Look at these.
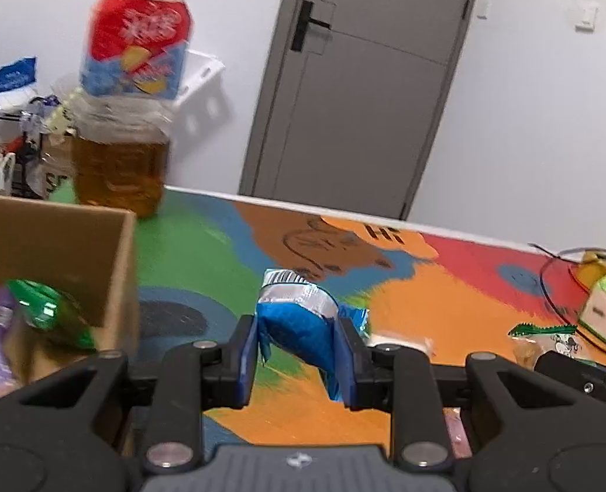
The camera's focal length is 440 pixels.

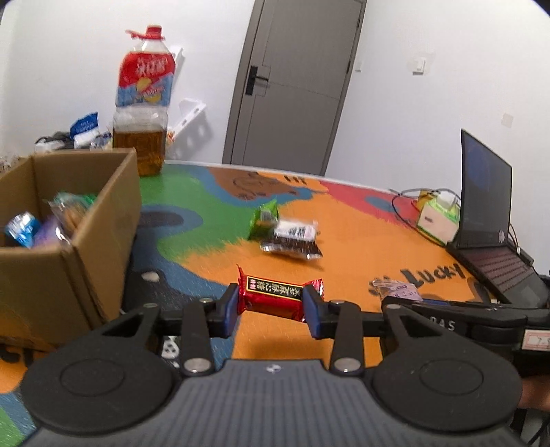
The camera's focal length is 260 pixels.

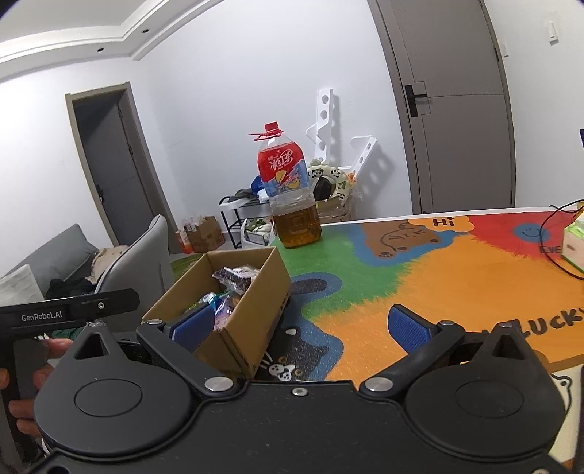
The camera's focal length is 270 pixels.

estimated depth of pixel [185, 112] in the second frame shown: 161.1 centimetres
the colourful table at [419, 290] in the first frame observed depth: 46.8 centimetres
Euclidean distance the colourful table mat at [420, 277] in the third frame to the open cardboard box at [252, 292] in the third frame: 27.6 centimetres
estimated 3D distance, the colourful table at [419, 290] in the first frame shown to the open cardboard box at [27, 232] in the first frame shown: 38.6 centimetres
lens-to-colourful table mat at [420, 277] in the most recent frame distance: 42.6 centimetres
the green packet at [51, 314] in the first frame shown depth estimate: 22.9 centimetres
